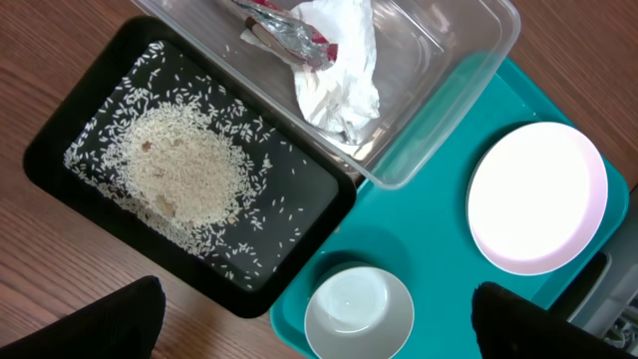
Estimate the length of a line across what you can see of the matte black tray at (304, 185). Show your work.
True size ~ 29.5 cm
Edges: (77, 85), (303, 263)
Apparent size = sqrt((303 - 77)**2 + (263 - 85)**2) = 288 px
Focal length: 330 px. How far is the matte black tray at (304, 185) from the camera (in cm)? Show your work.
Distance from the camera = focal length * true size / apparent size = 330 * 29.5 / 288 = 33.8 cm
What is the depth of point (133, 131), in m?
0.329
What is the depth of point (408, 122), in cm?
35.8
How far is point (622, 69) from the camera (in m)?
0.399
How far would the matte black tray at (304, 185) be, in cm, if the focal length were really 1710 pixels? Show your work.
Distance from the camera = focal length * true size / apparent size = 1710 * 29.5 / 288 = 175.2 cm
